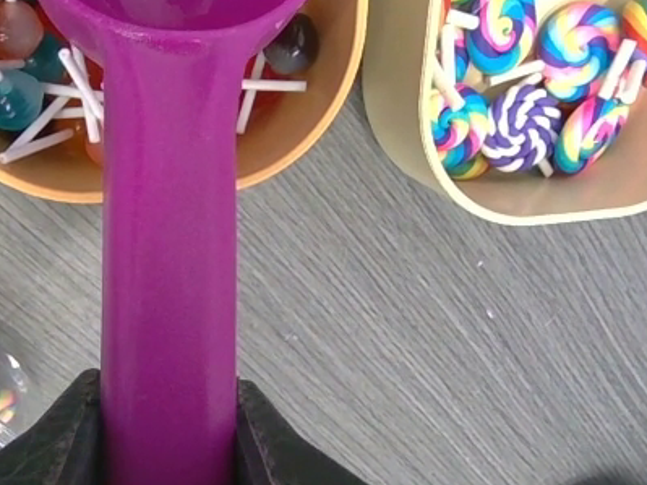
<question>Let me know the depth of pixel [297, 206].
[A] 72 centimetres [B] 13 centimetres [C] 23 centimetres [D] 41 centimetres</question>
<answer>[C]</answer>
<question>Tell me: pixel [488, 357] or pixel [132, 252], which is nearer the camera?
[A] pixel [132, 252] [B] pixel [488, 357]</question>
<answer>[A]</answer>
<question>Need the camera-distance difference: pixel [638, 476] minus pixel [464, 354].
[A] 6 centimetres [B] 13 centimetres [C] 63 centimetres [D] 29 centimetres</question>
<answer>[A]</answer>
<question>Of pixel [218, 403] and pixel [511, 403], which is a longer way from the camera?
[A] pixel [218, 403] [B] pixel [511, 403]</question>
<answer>[B]</answer>
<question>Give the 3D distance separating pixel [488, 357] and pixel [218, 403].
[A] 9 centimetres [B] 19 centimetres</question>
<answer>[B]</answer>
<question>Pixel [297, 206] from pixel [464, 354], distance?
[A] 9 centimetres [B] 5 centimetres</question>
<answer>[A]</answer>
